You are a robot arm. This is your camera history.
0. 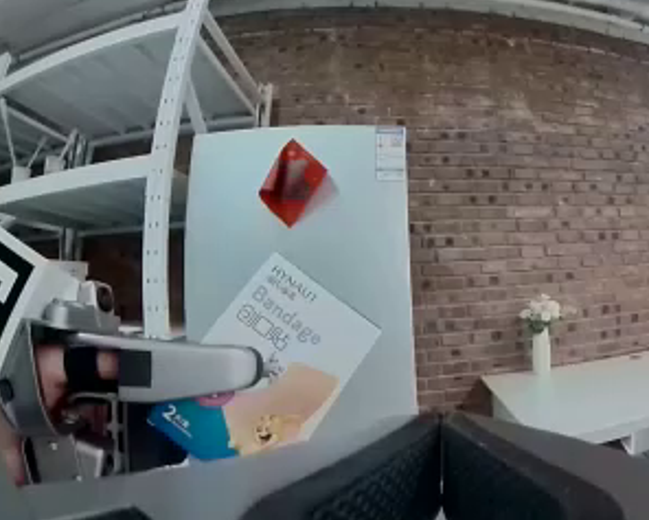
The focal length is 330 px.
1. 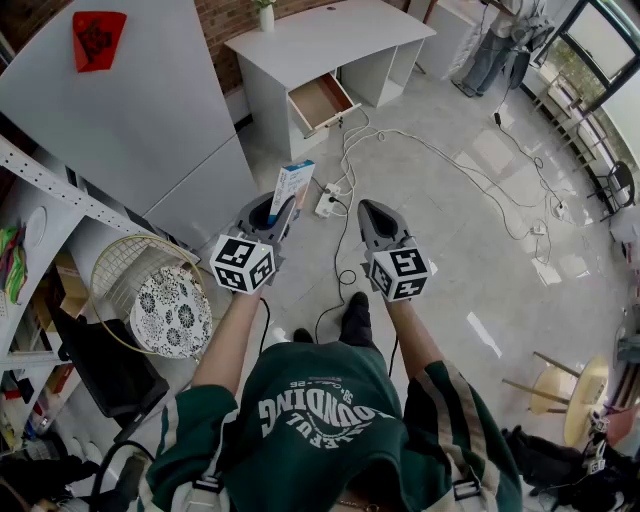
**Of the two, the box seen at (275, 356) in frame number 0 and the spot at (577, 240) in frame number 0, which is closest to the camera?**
the box seen at (275, 356) in frame number 0

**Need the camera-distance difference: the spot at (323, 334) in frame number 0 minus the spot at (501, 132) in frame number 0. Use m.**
-1.05 metres

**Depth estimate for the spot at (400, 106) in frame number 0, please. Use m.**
1.36 metres

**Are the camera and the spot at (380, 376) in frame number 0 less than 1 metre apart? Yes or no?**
yes

